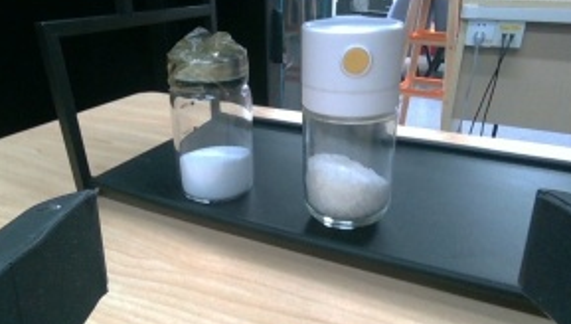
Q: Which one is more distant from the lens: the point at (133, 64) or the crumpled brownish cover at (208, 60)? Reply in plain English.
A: The point at (133, 64).
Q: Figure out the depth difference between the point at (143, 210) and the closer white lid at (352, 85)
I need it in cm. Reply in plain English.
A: 9.3 cm, approximately.
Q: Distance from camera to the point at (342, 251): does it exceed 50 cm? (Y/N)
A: N
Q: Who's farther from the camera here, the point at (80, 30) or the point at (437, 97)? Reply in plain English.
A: The point at (437, 97), by depth.
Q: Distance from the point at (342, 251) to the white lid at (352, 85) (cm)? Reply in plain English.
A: The distance is about 9.8 cm.
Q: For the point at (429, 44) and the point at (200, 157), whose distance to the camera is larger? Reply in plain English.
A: The point at (429, 44) is further.
